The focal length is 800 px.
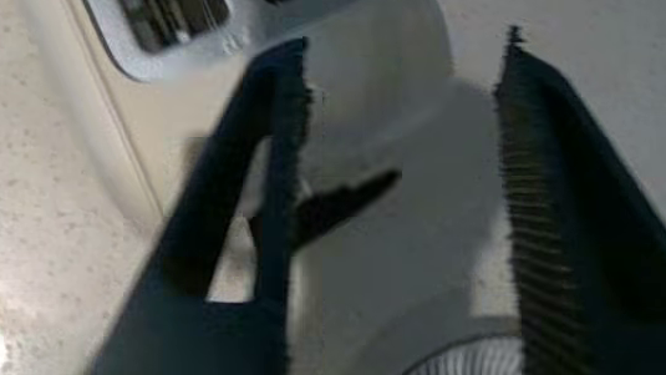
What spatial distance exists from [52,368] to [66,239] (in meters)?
0.059

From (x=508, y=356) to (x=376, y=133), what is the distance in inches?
7.97

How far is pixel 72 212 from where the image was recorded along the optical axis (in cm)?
39.0

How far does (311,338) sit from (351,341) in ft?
0.068

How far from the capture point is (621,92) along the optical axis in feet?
1.553

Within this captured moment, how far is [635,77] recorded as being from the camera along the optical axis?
1.561 feet

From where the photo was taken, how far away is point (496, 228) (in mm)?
447

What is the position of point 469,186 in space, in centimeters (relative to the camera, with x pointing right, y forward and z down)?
(7.5, 44.5, -0.2)

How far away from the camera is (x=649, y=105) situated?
478 millimetres

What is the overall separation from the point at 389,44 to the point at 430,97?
2.3cm

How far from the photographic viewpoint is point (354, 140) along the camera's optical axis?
0.872ft

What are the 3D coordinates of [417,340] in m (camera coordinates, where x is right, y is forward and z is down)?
(0.044, 0.434, 0.079)

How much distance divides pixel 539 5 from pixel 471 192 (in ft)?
0.385

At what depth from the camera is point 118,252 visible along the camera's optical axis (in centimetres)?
39.5

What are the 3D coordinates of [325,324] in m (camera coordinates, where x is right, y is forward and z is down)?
(-0.004, 0.421, 0.068)

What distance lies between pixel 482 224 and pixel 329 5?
217mm

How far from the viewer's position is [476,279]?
443 millimetres

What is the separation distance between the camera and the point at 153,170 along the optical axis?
0.803 feet
